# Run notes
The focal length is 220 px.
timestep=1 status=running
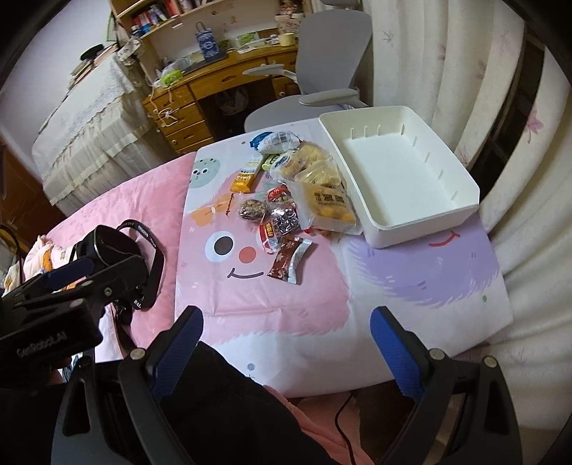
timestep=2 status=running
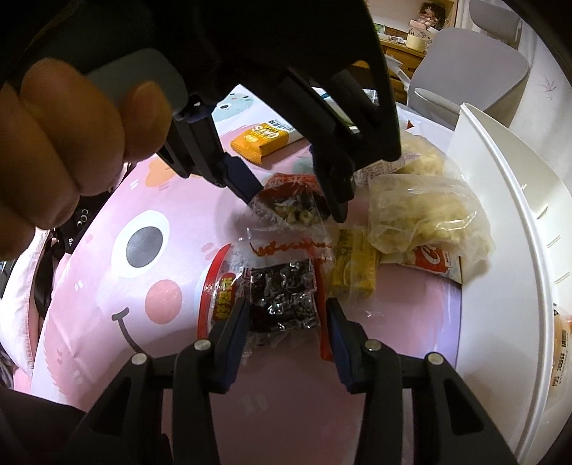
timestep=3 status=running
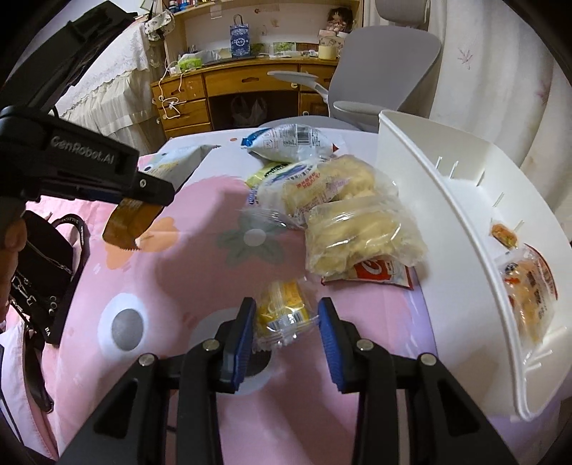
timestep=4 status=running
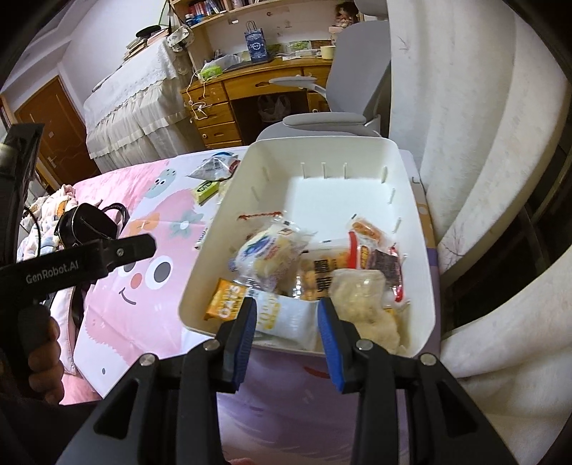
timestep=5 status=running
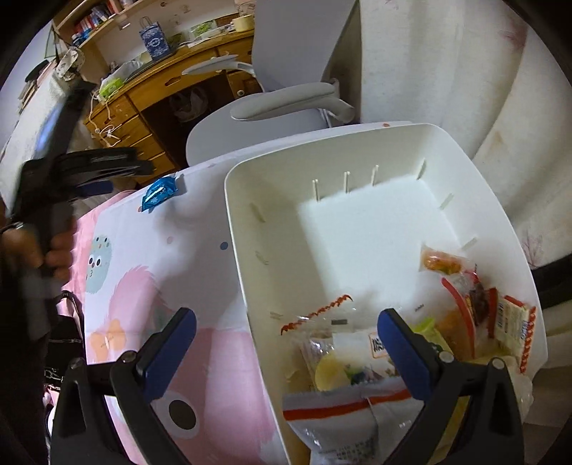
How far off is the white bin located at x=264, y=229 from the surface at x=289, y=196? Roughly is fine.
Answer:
2 in
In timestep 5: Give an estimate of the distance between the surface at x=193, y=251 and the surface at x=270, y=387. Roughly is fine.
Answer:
8 in
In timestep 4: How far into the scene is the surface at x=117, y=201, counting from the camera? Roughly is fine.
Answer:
30 in
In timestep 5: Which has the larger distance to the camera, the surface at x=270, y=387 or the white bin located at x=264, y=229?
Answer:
The white bin located at x=264, y=229
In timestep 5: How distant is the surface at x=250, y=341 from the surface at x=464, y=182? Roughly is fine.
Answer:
11 in
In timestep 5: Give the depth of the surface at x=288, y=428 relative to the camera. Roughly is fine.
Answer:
4 in
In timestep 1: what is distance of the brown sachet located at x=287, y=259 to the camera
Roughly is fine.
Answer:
14 in
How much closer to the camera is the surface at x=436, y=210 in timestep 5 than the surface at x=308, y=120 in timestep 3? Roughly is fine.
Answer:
23 in
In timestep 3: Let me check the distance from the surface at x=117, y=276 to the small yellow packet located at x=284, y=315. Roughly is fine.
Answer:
8 in
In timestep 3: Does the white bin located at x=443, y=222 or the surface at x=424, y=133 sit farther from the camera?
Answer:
The surface at x=424, y=133
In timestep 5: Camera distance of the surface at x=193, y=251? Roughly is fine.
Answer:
10 in
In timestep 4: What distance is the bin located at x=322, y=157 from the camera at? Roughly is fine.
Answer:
14 in
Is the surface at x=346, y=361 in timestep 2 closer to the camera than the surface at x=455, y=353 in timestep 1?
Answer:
Yes
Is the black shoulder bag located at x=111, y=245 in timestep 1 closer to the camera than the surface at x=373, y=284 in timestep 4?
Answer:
No
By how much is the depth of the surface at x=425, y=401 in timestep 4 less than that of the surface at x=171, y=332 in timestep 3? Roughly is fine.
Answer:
4 in
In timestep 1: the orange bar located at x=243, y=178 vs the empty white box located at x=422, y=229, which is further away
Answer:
The orange bar
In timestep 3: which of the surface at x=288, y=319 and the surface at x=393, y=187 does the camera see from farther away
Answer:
The surface at x=393, y=187
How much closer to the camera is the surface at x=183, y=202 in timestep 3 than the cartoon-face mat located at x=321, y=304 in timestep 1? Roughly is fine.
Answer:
4 in
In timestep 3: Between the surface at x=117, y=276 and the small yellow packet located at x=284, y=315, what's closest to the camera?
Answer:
The small yellow packet located at x=284, y=315
